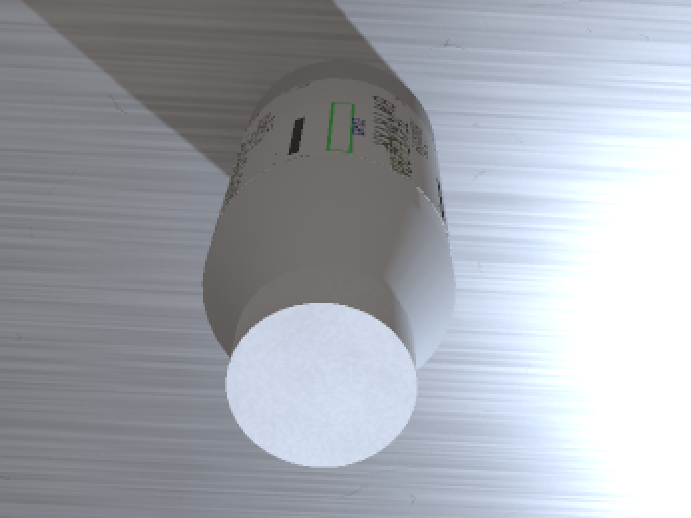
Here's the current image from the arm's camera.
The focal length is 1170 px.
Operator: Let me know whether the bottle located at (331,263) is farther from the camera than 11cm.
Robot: Yes
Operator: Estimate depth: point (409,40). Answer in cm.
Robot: 26.8cm
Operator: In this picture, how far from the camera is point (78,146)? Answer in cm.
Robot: 28.1cm
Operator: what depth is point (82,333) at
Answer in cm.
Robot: 30.3cm
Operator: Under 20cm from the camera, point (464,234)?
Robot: No
